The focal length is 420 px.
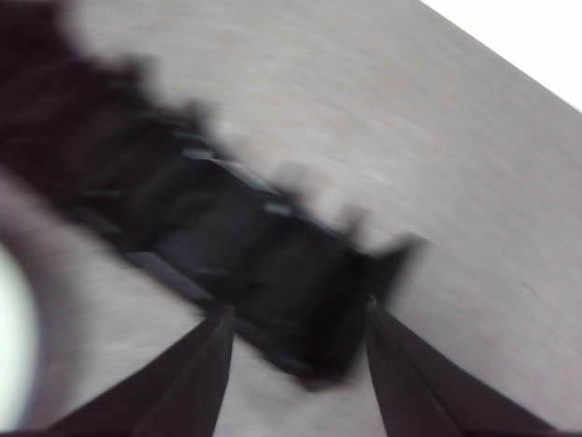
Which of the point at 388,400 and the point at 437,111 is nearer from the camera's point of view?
the point at 388,400

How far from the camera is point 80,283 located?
301mm

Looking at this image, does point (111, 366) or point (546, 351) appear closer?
point (111, 366)

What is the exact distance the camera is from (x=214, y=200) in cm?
34.8

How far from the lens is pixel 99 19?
397 millimetres

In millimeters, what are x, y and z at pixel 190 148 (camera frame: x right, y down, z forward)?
(-81, -56, 338)

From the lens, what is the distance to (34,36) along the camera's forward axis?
34.8 centimetres

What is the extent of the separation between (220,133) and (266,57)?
11.0cm

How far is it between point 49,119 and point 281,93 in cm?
20.7

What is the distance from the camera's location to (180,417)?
8.3 centimetres

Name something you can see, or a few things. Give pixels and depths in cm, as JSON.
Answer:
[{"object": "rack", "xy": [227, 238], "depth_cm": 33.7}]

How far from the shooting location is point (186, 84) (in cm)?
39.5

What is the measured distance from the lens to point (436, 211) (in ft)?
1.358

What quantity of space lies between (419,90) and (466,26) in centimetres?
14.9

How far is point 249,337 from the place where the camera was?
303mm

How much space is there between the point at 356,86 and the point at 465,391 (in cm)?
41.8

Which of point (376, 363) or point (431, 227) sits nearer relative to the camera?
point (376, 363)

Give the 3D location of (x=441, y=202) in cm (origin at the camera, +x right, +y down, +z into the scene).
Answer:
(15.0, -1.6, 41.9)
